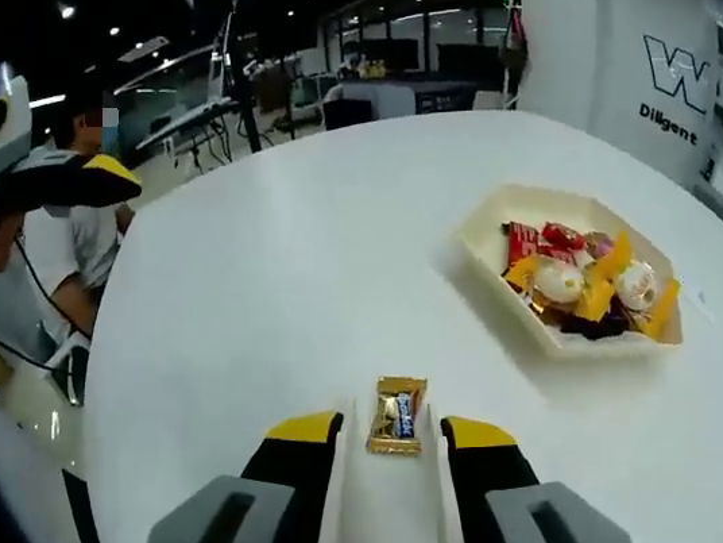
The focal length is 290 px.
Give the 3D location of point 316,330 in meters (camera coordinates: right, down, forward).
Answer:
(-0.031, 0.039, 0.188)

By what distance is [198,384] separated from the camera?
16.2cm

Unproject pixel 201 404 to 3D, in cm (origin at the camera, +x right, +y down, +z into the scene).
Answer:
(-10.7, 8.4, 15.1)

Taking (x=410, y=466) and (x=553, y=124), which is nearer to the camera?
(x=410, y=466)

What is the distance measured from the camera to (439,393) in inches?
5.66

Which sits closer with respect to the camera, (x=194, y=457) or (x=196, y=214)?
(x=194, y=457)

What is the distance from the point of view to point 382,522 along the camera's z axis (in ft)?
0.312

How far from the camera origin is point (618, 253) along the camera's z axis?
0.144 metres

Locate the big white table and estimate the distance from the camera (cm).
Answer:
(277, 261), 25.0 cm

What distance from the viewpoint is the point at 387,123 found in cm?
60.1

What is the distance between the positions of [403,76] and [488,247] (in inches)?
99.19

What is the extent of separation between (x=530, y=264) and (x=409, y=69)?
2.996 metres

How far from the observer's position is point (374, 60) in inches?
82.78

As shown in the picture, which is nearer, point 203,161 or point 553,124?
point 553,124

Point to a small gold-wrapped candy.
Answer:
(397, 415)

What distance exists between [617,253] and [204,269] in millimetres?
361

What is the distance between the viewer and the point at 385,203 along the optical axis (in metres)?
0.307

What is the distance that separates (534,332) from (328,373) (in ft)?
0.407

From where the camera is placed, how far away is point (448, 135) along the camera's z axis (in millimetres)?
503
